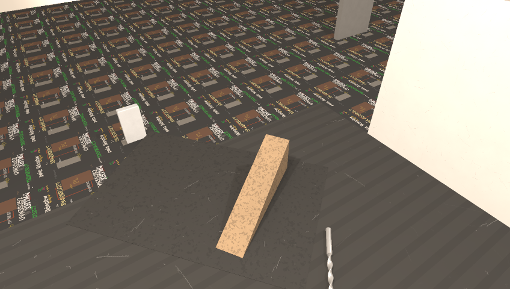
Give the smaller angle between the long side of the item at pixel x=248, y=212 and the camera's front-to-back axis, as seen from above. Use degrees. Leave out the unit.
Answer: 23
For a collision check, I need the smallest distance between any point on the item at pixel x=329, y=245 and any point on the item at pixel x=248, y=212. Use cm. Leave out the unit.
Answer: 9.1
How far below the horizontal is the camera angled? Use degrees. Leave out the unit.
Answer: 40
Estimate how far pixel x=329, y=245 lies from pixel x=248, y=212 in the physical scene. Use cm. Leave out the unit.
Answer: 12.0
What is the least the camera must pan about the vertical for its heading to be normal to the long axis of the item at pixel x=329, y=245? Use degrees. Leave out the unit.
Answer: 82
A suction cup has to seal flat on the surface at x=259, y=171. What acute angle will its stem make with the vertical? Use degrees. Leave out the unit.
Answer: 18
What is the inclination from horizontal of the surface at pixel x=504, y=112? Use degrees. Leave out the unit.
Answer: 90
